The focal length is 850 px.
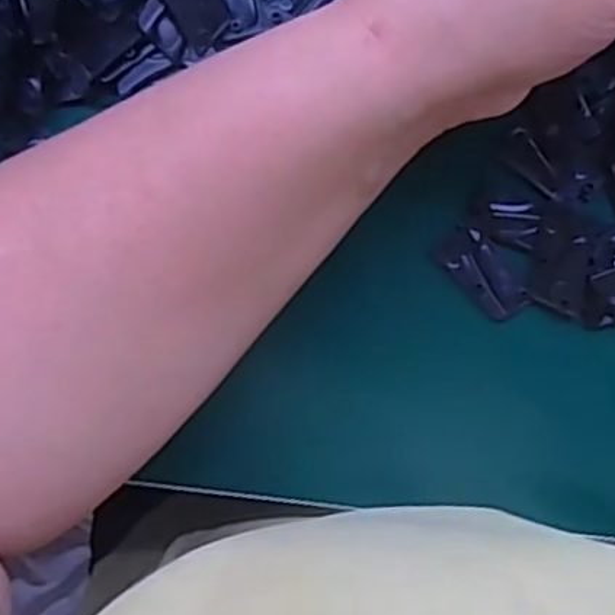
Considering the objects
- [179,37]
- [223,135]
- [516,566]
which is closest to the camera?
[223,135]

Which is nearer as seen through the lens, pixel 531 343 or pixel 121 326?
pixel 121 326

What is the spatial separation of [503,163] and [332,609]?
14.1cm

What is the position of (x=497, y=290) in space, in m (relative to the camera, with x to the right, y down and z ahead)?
(0.062, -0.006, 0.274)

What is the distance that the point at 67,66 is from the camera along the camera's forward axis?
274mm

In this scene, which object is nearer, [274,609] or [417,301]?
[274,609]

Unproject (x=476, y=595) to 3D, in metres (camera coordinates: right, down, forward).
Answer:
(0.043, 0.072, 0.223)

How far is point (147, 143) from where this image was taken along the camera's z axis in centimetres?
21.7

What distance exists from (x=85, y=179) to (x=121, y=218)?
0.016 metres

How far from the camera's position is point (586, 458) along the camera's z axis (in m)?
0.286

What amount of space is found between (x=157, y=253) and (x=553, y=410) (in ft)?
0.474

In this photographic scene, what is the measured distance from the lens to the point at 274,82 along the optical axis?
0.207m

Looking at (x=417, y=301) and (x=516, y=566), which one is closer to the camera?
(x=516, y=566)

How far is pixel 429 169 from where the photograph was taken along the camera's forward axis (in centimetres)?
27.0

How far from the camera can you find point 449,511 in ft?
0.861

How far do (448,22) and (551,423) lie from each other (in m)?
0.148

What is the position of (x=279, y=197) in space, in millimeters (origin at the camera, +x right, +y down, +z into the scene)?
(-7, -28, 216)

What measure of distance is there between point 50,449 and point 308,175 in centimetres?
10.0

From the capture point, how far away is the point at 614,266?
0.262 metres

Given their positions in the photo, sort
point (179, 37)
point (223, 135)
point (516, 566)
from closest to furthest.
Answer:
point (223, 135) → point (516, 566) → point (179, 37)

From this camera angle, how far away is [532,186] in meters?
0.267

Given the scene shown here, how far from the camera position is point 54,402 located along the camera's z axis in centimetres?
23.0

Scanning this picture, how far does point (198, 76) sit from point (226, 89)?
0.033 feet
